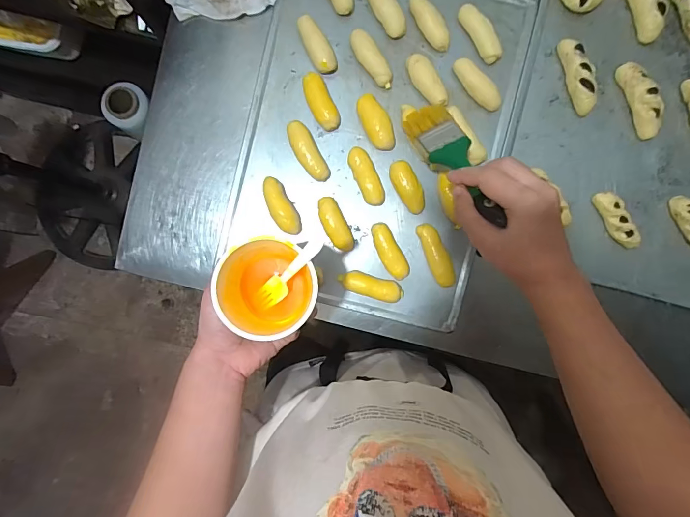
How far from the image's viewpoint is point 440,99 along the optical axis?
1.586 ft

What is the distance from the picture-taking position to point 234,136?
19.68 inches

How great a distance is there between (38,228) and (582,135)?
1.514 metres

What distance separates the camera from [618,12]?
0.496 meters

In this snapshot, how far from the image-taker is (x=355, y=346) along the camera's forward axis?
2.220ft

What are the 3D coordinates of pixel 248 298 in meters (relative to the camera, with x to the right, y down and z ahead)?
(-0.104, 0.043, 0.413)

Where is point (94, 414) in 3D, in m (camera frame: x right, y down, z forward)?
(-0.848, 0.527, 1.289)

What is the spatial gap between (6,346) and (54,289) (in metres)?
0.246

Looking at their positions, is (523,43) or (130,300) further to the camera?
(130,300)

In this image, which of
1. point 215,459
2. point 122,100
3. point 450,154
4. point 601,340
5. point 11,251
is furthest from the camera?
point 11,251

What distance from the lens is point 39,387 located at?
127.8 cm

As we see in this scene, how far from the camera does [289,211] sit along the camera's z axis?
1.610 feet

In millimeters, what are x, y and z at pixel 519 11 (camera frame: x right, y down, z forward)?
(225, -319, 491)

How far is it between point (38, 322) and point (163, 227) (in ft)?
3.671

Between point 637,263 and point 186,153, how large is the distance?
0.624 metres

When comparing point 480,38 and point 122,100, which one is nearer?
point 480,38

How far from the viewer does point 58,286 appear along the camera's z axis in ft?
4.206

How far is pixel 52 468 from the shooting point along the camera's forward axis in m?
1.289

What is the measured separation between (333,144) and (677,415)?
1.424ft

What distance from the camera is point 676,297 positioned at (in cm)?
51.7

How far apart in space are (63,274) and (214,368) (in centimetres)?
123.4

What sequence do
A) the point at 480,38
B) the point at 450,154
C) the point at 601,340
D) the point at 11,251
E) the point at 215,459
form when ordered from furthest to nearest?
the point at 11,251
the point at 480,38
the point at 450,154
the point at 215,459
the point at 601,340

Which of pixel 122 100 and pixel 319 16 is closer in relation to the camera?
pixel 319 16
